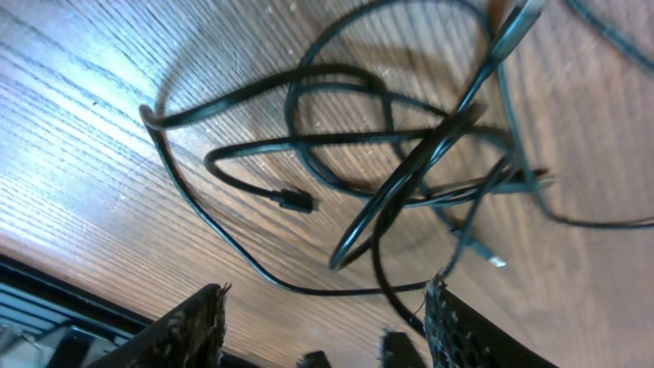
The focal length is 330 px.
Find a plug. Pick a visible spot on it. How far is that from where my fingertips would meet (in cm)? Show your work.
Where the fingertips would meet: at (324, 302), depth ≈ 9.5 cm
Plug: at (296, 200), depth ≈ 21.4 cm
Forward = object depth - fingertip depth = 21.4 - 9.5 = 11.9 cm
Right of the fingertips ≈ -1.9 cm
Down from the fingertips ≈ -2.3 cm
Straight-line distance = sqrt(forward^2 + right^2 + down^2) = sqrt(11.9^2 + (-1.9)^2 + (-2.3)^2) = 12.3 cm
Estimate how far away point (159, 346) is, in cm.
6.2
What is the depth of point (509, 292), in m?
0.308
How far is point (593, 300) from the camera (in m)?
0.323
